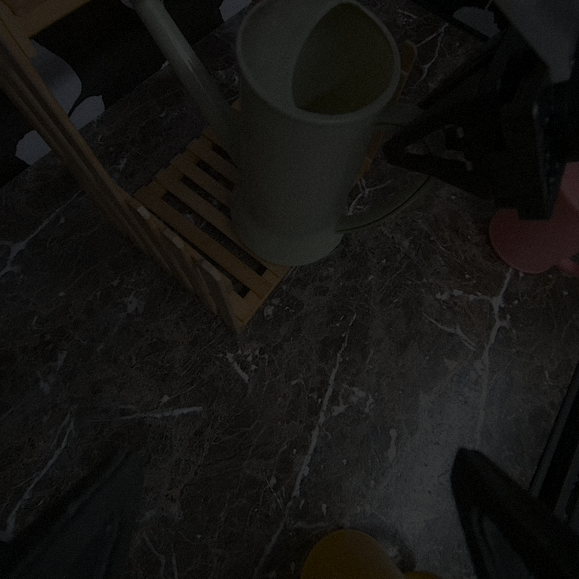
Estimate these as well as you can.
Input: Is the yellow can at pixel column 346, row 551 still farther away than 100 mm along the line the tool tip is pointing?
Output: No.
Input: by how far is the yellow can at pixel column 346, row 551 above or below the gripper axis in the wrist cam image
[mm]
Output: 227 down
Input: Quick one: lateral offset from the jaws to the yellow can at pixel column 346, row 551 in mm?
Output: 44 right
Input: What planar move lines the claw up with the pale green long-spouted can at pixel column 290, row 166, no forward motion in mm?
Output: 3 left / 50 up
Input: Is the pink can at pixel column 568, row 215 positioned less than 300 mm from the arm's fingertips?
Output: No.
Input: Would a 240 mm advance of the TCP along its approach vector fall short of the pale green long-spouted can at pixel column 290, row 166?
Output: No.
